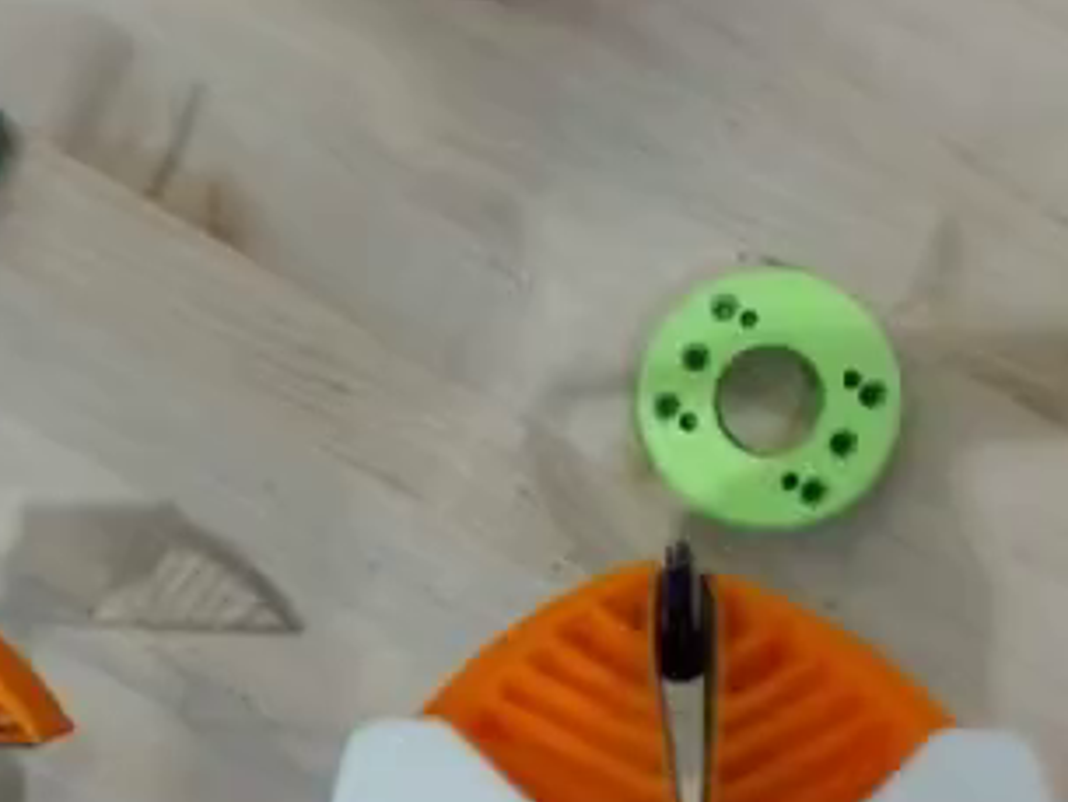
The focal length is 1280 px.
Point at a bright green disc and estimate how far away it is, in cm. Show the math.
Pixel: (761, 306)
Endpoints: (770, 267), (770, 527)
Size in pixels = 527 - 267 = 260 px
Actual size: about 8.6 cm
Distance from the camera = focal length * actual size / size in pixels = 1280 * 8.6 / 260 = 42.3 cm
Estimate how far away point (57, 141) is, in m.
0.443
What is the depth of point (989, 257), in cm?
44.3
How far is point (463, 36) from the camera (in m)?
0.438
